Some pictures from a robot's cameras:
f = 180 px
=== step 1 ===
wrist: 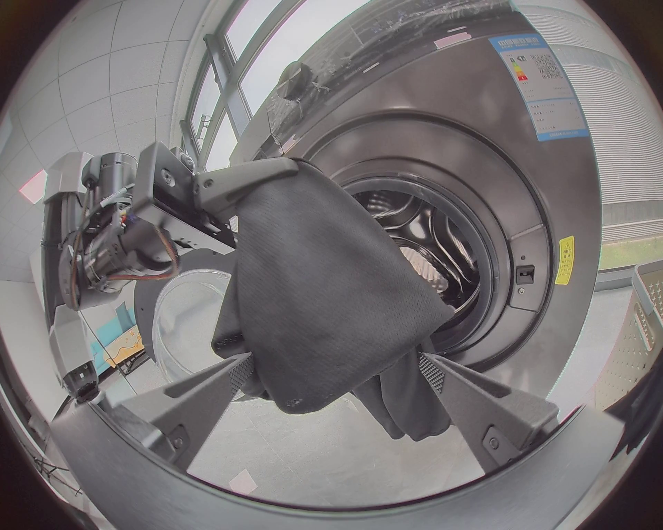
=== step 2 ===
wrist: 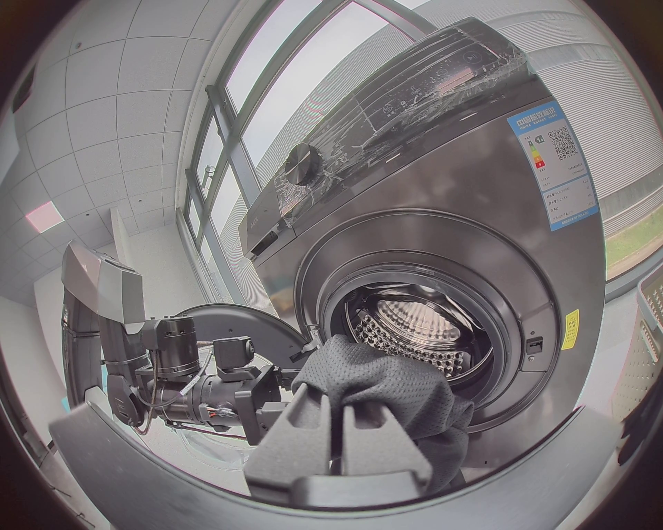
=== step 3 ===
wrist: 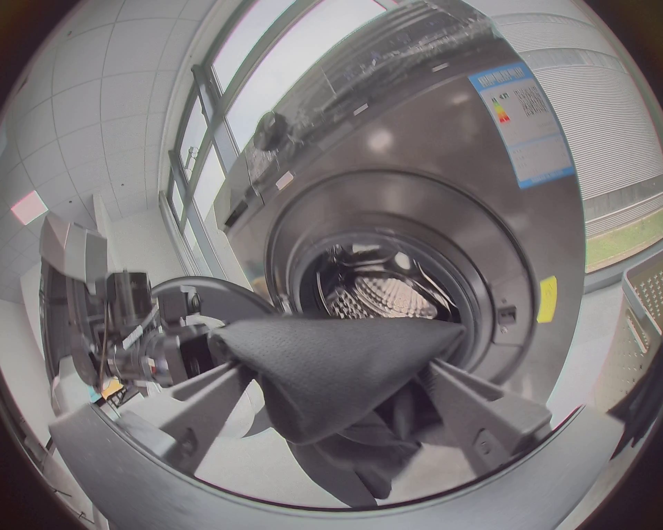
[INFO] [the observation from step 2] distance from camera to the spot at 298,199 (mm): 252
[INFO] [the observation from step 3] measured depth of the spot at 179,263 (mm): 2814
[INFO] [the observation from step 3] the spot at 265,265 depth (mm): 356
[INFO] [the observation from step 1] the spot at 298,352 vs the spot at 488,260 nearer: spot at 298,352
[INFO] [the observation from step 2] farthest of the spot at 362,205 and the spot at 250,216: spot at 250,216
